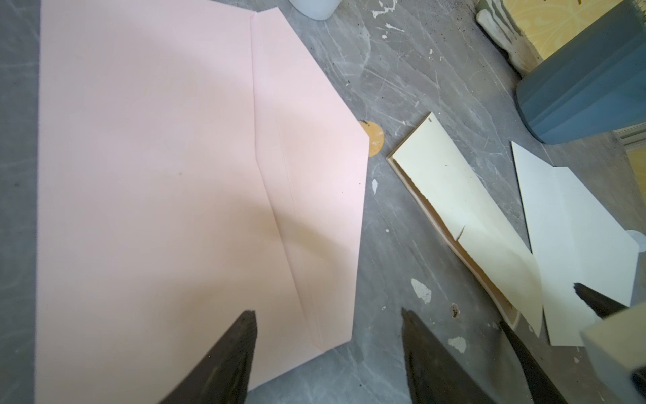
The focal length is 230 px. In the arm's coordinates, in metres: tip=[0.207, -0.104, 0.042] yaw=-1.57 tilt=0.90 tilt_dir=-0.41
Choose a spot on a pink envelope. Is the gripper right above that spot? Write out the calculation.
Pink envelope: at (173, 100)
Spot straight below the gripper: (296, 312)
Error right in the image ≈ -0.078 m
Error up in the image ≈ 0.105 m
Image right, in the arm's axes = (cos(yaw), sin(yaw)) = (cos(-1.57), sin(-1.57)) = (0.001, -1.000)
Image up, in the arm's axes = (-sin(yaw), cos(yaw)) = (1.000, 0.001)
Move = error right × image right + error up × image up = -0.078 × (0.001, -1.000) + 0.105 × (1.000, 0.001) = (0.105, 0.078) m
Target = tip + move = (0.207, -0.104) + (0.105, 0.078) = (0.312, -0.026) m
Distance to move = √(0.105² + 0.078²) = 0.131 m
Lined up (within 0.02 m)? 0.131 ≥ 0.02, so no
